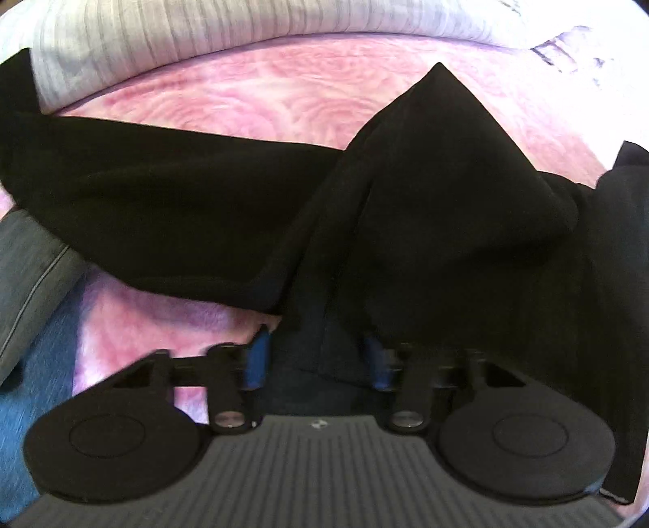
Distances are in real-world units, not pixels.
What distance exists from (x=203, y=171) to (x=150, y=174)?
36 millimetres

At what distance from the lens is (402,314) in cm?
15.9

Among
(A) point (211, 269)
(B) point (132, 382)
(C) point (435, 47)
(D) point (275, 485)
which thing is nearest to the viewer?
(D) point (275, 485)

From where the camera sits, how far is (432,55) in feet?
1.10

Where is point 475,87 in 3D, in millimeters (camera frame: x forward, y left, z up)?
(324, -215, 247)

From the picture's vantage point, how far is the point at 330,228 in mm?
157

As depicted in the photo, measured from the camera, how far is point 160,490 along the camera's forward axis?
36 millimetres

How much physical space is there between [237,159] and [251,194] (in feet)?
0.09

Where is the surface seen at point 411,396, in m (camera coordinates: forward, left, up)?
(0.070, -0.023, -0.034)

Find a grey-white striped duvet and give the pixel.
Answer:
(202, 32)

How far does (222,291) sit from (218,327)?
3.2 cm

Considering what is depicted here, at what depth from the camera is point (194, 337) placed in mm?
168

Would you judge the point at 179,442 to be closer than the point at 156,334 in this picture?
Yes

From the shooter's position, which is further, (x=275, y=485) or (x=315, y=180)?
(x=315, y=180)

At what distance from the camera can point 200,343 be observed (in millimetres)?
167

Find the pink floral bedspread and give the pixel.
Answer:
(252, 94)

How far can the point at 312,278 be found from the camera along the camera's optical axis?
15.6cm

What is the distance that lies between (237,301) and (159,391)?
8.4 centimetres

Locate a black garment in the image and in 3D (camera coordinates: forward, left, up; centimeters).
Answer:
(405, 195), at (15.5, -4.6, 3.8)

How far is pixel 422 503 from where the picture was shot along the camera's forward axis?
0.04 meters
